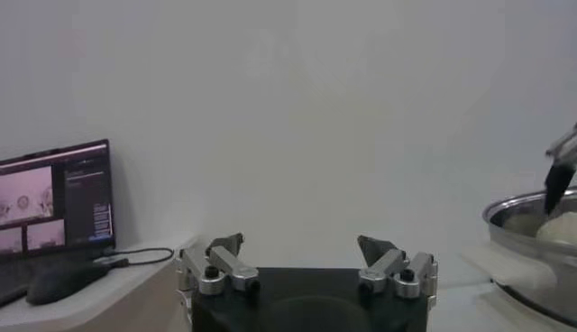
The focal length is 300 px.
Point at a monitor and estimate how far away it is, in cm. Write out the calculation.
Pixel: (57, 218)
Edge pixels: (48, 150), (61, 251)
Apparent span = sqrt((61 - 48)^2 + (251 - 150)^2) = 102 px
True span ≈ 23.6 cm
Distance from the camera = focal length * true span / apparent span = 300 * 23.6 / 102 = 69.4 cm
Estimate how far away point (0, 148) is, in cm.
72.5
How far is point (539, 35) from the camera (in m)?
0.578
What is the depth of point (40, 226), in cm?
68.2
